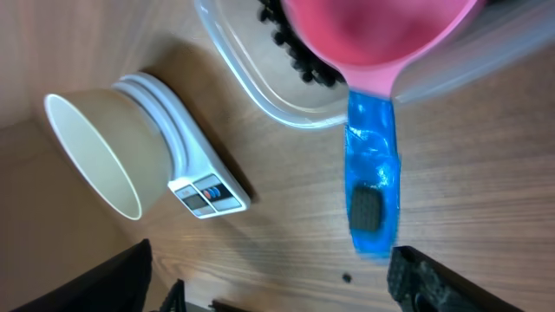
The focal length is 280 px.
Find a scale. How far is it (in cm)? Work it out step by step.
Location: (203, 185)
Edge pixels: (126, 75), (224, 214)
Span in the image = sqrt((224 - 126)**2 + (214 - 75)**2) = 170 px
Actual span ~ 21.5 cm
Distance from the camera = focal length * actual span / span in the image = 280 * 21.5 / 170 = 35.4 cm
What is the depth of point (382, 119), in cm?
11.2
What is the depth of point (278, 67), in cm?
23.1
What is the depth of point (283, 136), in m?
0.27
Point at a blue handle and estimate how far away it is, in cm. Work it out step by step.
Location: (373, 163)
Edge pixels: (345, 174), (399, 174)
Span in the image = 399 - 345 = 54 px
Actual span ~ 2.2 cm
Distance from the camera = focal length * actual span / span in the image = 280 * 2.2 / 54 = 11.4 cm
